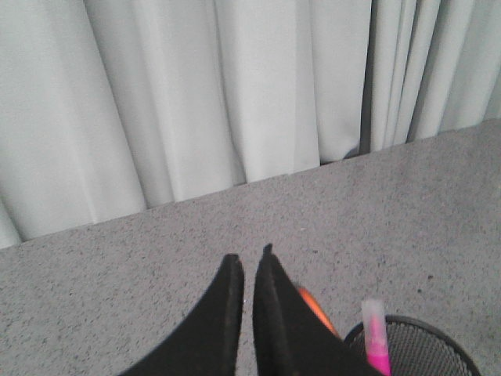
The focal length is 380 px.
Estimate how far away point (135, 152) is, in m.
0.51
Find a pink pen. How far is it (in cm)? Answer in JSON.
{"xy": [373, 309], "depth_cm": 27.0}
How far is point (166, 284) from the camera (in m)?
0.43
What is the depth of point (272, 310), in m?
0.08
